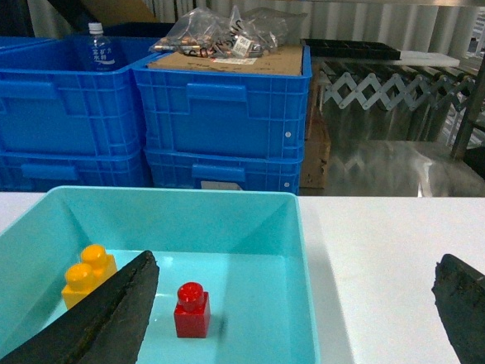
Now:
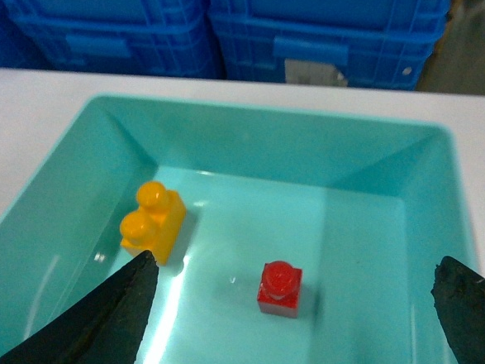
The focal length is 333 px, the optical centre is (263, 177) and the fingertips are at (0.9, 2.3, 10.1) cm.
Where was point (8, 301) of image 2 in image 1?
out of view
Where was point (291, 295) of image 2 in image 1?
[199, 307]
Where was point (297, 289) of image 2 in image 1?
[203, 302]
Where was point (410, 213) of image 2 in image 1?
[287, 263]
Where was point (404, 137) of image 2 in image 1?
[270, 204]
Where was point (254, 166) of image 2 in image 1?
[172, 240]
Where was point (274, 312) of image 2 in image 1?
[188, 335]
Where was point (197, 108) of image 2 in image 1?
[132, 193]
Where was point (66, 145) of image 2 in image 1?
[22, 225]
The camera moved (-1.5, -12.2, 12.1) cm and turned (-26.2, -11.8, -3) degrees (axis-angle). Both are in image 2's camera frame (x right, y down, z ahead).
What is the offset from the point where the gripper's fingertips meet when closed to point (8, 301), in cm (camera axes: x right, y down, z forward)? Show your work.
Same point in image 1: out of view, so can't triangulate
Estimated depth ≈ 24.8 cm
Right of the camera = (x - centre x) · depth / focal length = (8 - 263) · 24.8 / 333 = -19.0 cm
Down from the camera = (y - centre y) · depth / focal length = (301 - 177) · 24.8 / 333 = 9.2 cm
Offset = (right, down, depth) - fingertips = (-19.0, 9.2, 24.8) - (0.9, 2.3, 10.1) = (-19.9, 6.9, 14.7) cm
Between the fingers? no
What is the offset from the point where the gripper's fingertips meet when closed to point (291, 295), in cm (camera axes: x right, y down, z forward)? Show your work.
Same point in image 1: (199, 307)
Lens distortion: small
Without the rotation = (199, 307) rotated by (26.2, 11.8, 3) degrees = (269, 146)
Shift in y = 146 - 295 = -149 px
Pixels from centre = 146 - 177 = -31 px
Depth = (focal length · move down - pixels from centre · move ahead) / shift = (333 · (-12.2) - (-31) · 12.1) / (-149) = (-4062.6 - (-375.1)) / (-149) = -3687.5 / (-149) = 24.7 cm
Right of the camera = (x - centre x) · depth / focal length = (291 - 263) · 24.7 / 333 = 2.1 cm
Down from the camera = (y - centre y) · depth / focal length = (295 - 177) · 24.7 / 333 = 8.8 cm
Offset = (right, down, depth) - fingertips = (2.1, 8.8, 24.7) - (0.9, 2.3, 10.1) = (1.2, 6.5, 14.6) cm
Between the fingers? no
